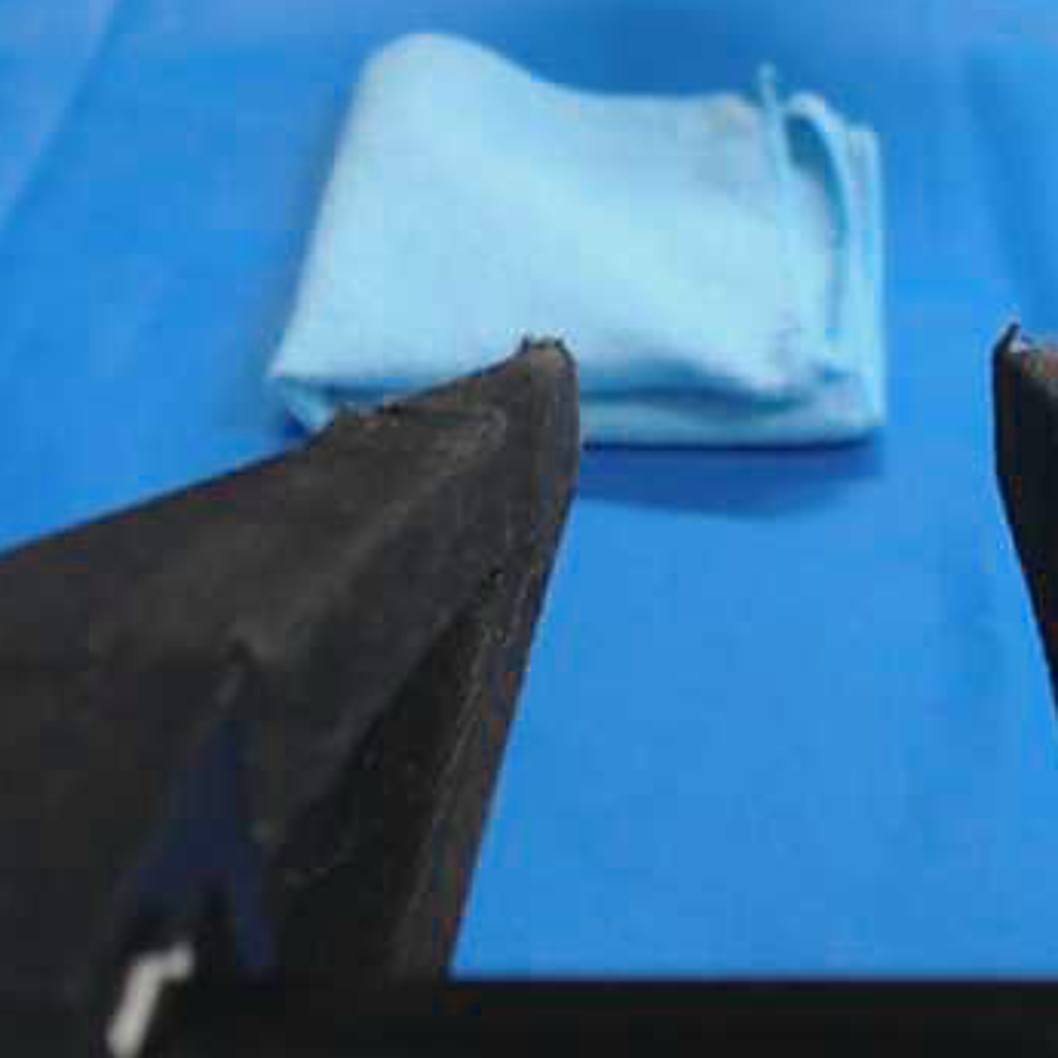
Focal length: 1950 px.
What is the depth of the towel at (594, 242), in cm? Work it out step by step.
Physical size ≈ 15.2 cm
Edge pixels: (315, 228), (881, 257)
Size in pixels = √((881 - 315)² + (257 - 228)²) = 567 px
Distance = focal length × physical size / size in pixels = 1950 × 15.2 / 567 = 52.3 cm
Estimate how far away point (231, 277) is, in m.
0.52
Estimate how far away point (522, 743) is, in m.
0.41
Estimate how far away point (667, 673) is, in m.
0.42
